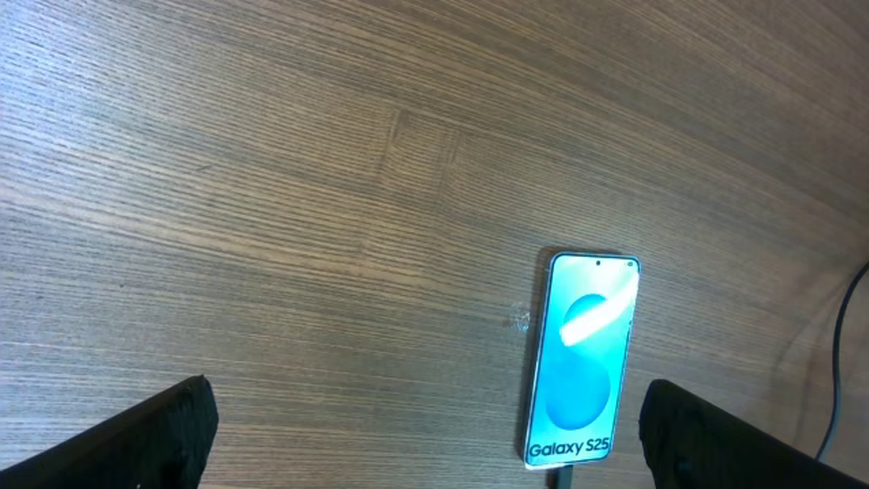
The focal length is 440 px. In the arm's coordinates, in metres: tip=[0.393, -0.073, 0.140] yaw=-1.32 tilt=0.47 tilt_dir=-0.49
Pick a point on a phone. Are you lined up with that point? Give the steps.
Phone: at (592, 280)
Going straight down, the gripper lands at: (341, 276)
Error right in the picture ≈ 0.159 m
Error up in the picture ≈ -0.009 m
Picture right, in the arm's axes = (cos(yaw), sin(yaw)) = (cos(-1.32), sin(-1.32)) = (0.248, -0.969)
Picture up, in the arm's axes = (-sin(yaw), cos(yaw)) = (0.969, 0.248)
Move = error right × picture right + error up × picture up = 0.159 × (0.248, -0.969) + (-0.009) × (0.969, 0.248) = (0.031, -0.156) m
Target = tip + move = (0.393, -0.073) + (0.031, -0.156) = (0.424, -0.229) m
Distance to move = √(0.031² + (-0.156)²) = 0.159 m
Lined up (within 0.02 m)? 0.159 ≥ 0.02, so no
